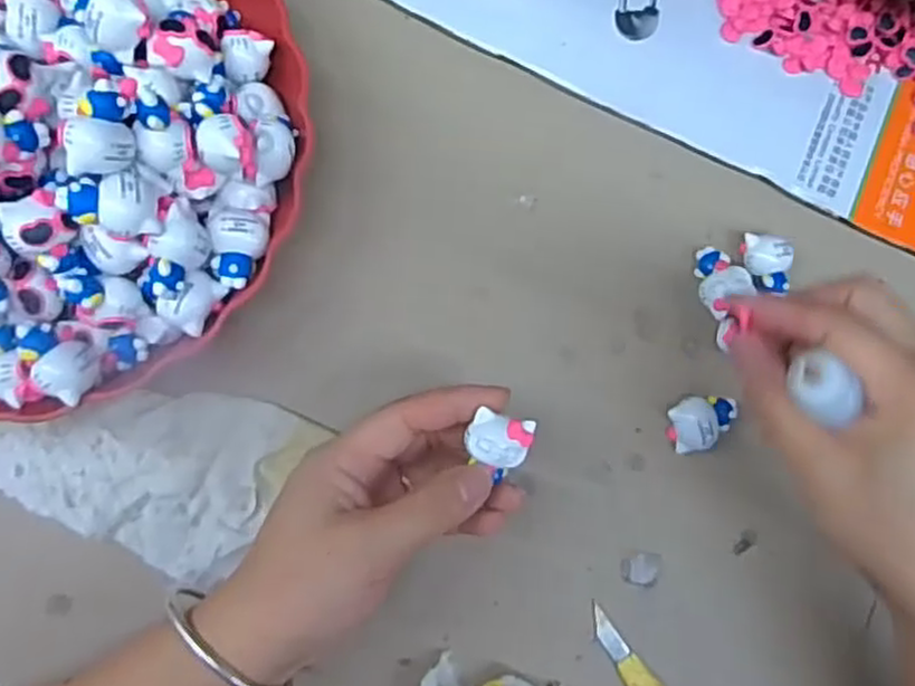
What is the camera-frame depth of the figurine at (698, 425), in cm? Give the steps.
Edge pixels: (666, 418), (737, 418)
Physical size parallel to the image plane ≈ 3.4 cm
Size in pixels = 737 - 666 = 71 px
Focal length ≈ 790 px
Distance = focal length * physical size / size in pixels = 790 * 3.4 / 71 = 37.8 cm
